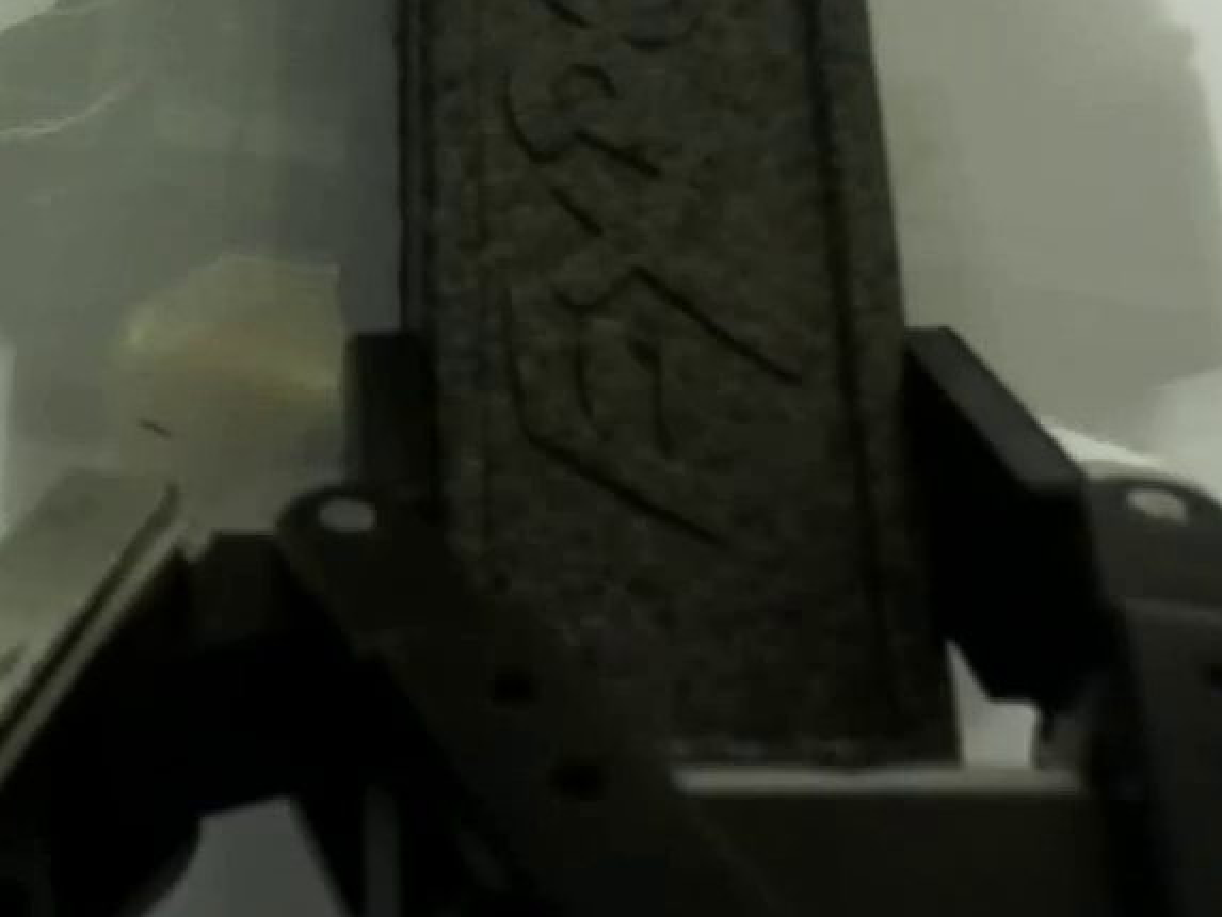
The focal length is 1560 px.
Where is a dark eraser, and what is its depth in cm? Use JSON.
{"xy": [653, 306], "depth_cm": 15.0}
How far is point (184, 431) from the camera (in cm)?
17.3
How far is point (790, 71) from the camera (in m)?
0.158
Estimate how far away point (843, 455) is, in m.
0.146
